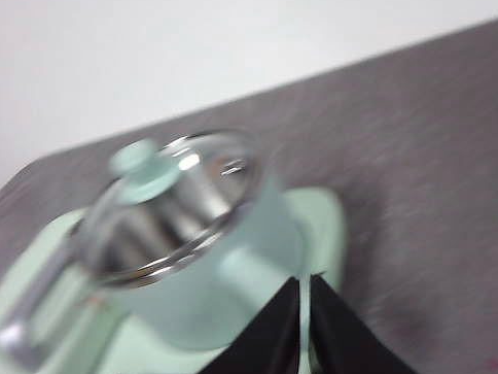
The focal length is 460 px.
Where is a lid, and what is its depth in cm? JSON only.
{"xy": [178, 195], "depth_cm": 35.8}
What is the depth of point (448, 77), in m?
0.59
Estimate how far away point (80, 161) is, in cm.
90.9
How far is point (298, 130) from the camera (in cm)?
65.0
